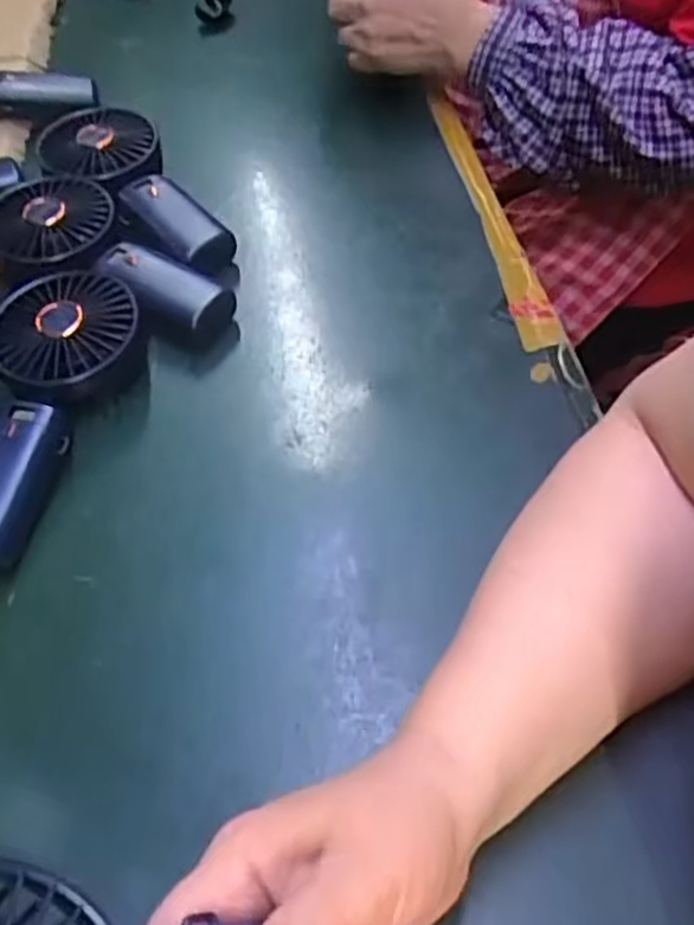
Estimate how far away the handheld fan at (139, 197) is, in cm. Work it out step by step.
Edge pixels: (46, 126), (234, 258)
Actual size ≈ 16.1 cm
Size in pixels = √((234 − 46)² + (258 − 126)²) = 230 px
Focal length ≈ 860 px
Distance = focal length × actual size ÷ size in pixels = 860 × 16.1 ÷ 230 = 60.2 cm
